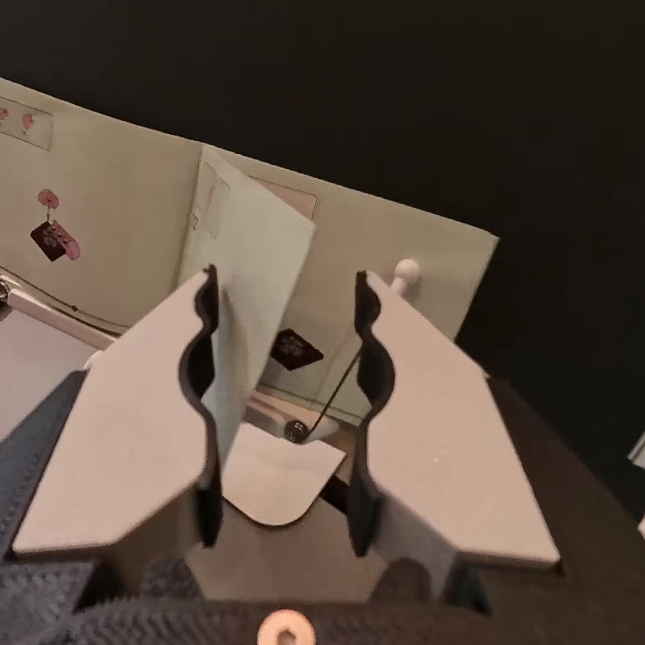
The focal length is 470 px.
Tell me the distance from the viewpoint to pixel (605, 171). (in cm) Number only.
16.6
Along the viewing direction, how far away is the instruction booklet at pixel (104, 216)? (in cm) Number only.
22.9
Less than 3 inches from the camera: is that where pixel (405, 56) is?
no
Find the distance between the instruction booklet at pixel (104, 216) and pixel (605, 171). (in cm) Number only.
21.4
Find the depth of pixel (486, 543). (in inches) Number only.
2.6
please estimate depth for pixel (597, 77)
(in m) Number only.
0.159
